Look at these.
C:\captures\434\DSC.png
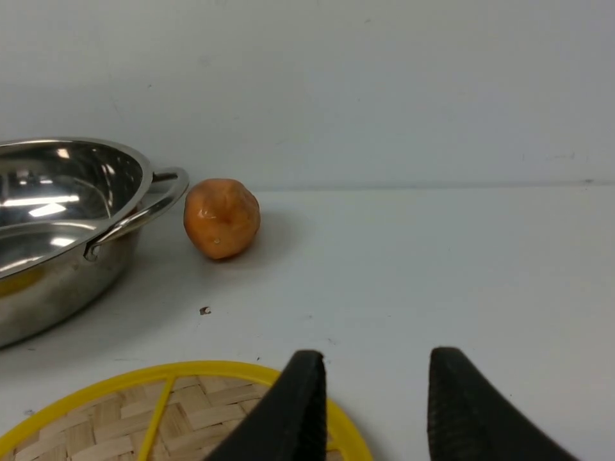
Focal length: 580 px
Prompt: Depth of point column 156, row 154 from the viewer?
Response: Roughly 60.0 cm from the viewpoint.

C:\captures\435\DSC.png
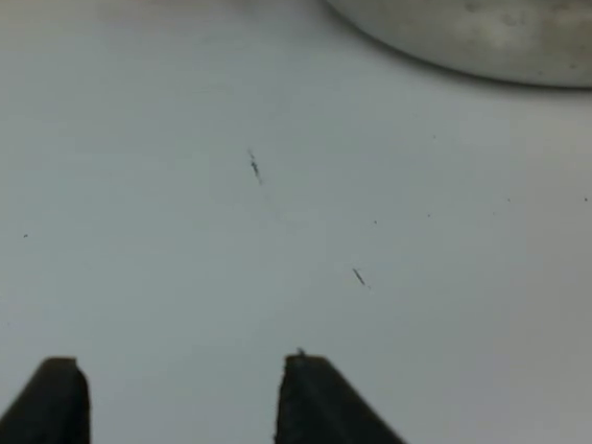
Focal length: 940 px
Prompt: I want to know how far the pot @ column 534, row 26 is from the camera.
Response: 33.8 cm.

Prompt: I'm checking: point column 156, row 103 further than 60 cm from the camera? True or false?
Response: False

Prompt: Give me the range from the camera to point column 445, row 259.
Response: It's about 31.8 cm away.

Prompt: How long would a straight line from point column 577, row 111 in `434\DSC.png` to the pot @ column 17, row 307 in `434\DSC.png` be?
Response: The distance is about 47.1 cm.

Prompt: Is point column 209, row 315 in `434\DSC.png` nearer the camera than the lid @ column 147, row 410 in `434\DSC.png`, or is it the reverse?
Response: The lid @ column 147, row 410 in `434\DSC.png` is closer.

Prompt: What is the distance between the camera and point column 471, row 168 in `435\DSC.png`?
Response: That's 35.4 cm.

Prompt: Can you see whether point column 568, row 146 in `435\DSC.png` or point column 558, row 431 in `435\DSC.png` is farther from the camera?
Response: Point column 568, row 146 in `435\DSC.png`, by depth.

